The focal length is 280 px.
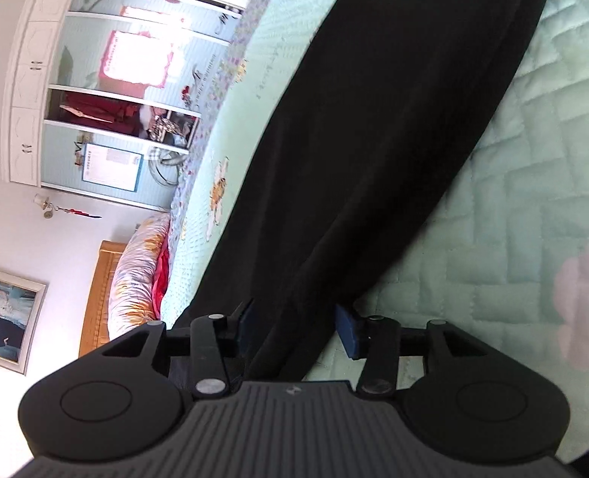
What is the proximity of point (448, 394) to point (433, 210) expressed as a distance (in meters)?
0.092

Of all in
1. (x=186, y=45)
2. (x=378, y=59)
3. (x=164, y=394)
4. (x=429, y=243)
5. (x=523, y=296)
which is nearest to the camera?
(x=164, y=394)

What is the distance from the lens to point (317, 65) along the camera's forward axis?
23.5 cm

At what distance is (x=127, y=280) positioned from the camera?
1.250m

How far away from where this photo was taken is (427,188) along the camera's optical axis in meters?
0.116

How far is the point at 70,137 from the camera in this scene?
1868 millimetres

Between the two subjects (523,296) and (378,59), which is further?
(378,59)

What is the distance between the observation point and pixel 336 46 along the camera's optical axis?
211mm

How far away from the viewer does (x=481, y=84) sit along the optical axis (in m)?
0.098

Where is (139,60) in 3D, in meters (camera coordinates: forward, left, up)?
(1.705, 1.274, 1.466)

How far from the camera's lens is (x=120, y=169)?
227.5 centimetres

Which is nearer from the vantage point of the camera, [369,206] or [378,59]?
[369,206]

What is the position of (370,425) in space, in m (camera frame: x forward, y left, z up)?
(0.047, -0.015, -0.038)

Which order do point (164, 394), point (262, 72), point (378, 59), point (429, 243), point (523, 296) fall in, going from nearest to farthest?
point (164, 394)
point (523, 296)
point (429, 243)
point (378, 59)
point (262, 72)

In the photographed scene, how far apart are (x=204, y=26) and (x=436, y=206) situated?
2456 mm

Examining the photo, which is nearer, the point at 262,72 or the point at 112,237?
the point at 262,72

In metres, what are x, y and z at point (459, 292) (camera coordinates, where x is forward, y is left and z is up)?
(0.113, -0.077, -0.025)

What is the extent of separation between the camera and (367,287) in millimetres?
136

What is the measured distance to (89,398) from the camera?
0.146 ft

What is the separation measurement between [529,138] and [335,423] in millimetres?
133

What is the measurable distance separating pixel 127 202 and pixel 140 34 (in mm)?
1654

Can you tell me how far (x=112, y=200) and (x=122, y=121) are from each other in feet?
2.711

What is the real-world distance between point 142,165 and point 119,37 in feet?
4.105
